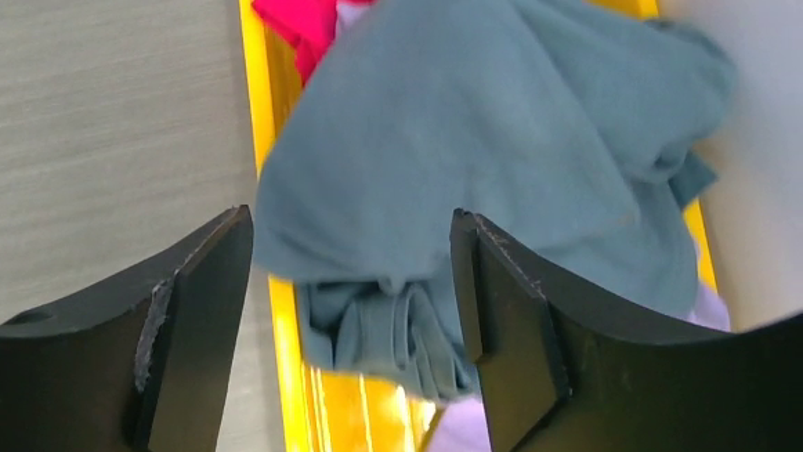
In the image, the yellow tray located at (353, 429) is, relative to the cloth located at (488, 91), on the left.
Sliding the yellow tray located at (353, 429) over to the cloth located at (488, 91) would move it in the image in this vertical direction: up.
